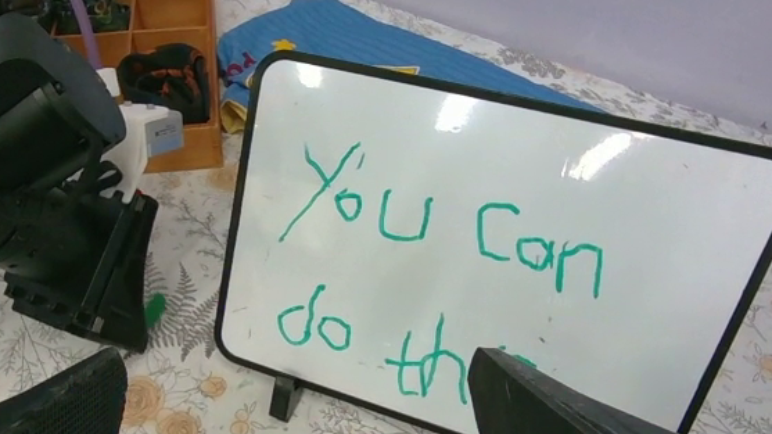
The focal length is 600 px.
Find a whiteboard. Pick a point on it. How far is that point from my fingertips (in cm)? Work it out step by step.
Where the fingertips would meet: pixel (300, 363), depth ~ 14.9 cm
Whiteboard: pixel (467, 219), depth ~ 34.8 cm
Ahead = object depth - fingertip depth = 34.8 - 14.9 = 19.9 cm
Right of the fingertips ~ 9.6 cm
Down from the fingertips ~ -5.9 cm
Straight-line distance = sqrt(ahead**2 + right**2 + down**2) = sqrt(19.9**2 + 9.6**2 + (-5.9)**2) = 22.9 cm
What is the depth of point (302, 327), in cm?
40.2
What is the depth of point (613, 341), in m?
0.339
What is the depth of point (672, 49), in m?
0.615
